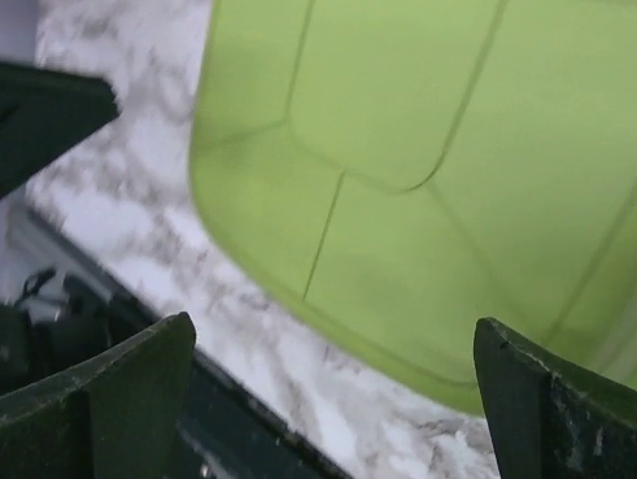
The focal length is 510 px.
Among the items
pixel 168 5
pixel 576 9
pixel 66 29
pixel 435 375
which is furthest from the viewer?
pixel 66 29

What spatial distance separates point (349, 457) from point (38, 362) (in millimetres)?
300

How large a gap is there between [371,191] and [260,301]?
0.19 meters

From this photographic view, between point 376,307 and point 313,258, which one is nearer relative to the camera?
point 376,307

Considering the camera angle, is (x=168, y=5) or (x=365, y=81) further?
(x=168, y=5)

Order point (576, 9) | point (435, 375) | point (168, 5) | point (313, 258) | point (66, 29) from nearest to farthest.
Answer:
point (576, 9) < point (435, 375) < point (313, 258) < point (168, 5) < point (66, 29)

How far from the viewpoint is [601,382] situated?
0.09 meters

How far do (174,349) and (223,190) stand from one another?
14.5cm

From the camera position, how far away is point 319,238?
0.23m

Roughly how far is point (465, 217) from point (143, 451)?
0.13 meters

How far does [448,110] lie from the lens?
18.3cm

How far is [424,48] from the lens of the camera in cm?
18.7

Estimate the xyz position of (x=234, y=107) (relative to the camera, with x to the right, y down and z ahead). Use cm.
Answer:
(-4.2, -6.6, 26.1)

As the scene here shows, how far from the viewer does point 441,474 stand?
28.1cm

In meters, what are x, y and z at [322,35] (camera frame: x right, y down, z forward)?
(0.002, -0.086, 0.220)

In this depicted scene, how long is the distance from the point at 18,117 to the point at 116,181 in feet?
1.05

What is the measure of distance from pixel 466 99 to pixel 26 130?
0.17 m

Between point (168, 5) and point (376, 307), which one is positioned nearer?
point (376, 307)

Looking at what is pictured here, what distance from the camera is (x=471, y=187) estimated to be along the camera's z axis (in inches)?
7.01

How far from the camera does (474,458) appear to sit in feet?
0.88

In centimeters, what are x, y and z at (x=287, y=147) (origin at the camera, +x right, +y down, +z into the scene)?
(-1.4, -4.2, 23.8)

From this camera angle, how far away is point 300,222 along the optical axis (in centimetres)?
23.5

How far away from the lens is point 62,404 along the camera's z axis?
8.7cm
